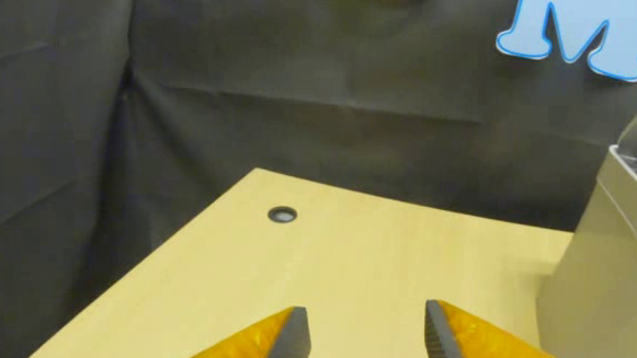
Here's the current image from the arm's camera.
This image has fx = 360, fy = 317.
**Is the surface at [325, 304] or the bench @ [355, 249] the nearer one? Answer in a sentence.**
Looking at the surface at [325, 304] and the bench @ [355, 249], the camera sits closer to the surface at [325, 304].

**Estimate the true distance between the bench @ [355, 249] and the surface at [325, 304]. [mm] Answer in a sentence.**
The Euclidean distance from the bench @ [355, 249] to the surface at [325, 304] measures 156 millimeters.

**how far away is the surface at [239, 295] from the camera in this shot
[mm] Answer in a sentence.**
The camera is separated from the surface at [239, 295] by 543 millimeters.

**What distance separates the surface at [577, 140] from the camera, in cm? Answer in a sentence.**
In camera coordinates, the surface at [577, 140] has a depth of 63.4 centimeters.

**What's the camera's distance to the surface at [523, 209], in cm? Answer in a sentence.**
The camera is separated from the surface at [523, 209] by 75.2 centimeters.

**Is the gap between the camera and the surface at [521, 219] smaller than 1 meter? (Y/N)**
Y.

